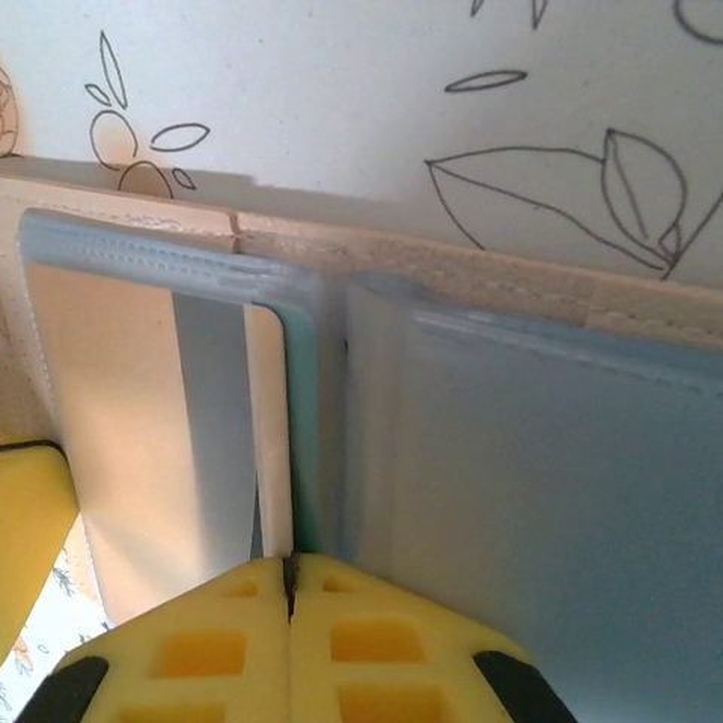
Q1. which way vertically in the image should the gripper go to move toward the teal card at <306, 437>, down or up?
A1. up

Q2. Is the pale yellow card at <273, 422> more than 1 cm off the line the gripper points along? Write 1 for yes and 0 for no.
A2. 1

